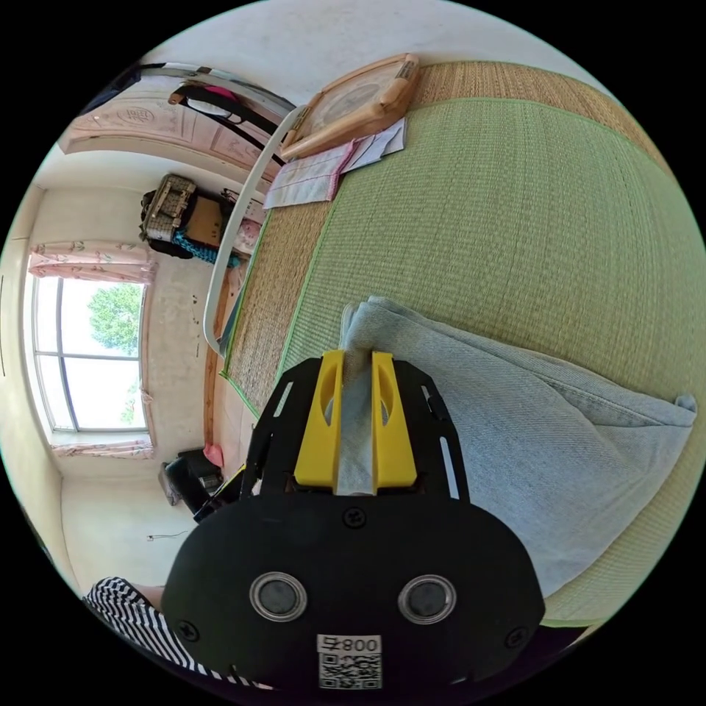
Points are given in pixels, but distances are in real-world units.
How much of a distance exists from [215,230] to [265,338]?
207.6 cm

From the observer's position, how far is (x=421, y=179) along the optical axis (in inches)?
9.52

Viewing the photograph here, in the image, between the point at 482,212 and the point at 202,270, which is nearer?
the point at 482,212

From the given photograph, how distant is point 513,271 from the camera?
0.592ft

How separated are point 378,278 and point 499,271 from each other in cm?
16.7

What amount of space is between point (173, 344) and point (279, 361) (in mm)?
3128

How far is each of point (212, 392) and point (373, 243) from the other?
3710 mm

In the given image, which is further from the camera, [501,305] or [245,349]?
[245,349]

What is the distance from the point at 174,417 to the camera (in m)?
2.70

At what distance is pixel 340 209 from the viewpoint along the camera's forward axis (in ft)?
1.13

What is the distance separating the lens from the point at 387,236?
0.28m

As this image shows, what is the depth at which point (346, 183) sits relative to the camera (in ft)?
1.11

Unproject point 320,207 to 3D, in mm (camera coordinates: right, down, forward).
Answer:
(-78, -341, 384)

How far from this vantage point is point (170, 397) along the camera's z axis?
2.56 metres

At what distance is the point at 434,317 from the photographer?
0.789 feet

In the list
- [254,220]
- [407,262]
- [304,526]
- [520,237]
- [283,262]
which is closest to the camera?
[304,526]

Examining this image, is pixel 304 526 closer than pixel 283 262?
Yes

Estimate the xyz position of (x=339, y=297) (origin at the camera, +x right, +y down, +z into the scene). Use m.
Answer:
(-0.026, -0.103, 0.335)

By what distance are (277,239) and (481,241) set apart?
49.4 cm

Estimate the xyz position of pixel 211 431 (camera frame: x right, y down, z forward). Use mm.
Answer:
(-2682, 1340, 3161)

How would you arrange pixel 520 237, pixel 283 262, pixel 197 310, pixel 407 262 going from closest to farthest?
pixel 520 237 < pixel 407 262 < pixel 283 262 < pixel 197 310

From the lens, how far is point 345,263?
0.33 m

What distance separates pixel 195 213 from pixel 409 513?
8.187ft
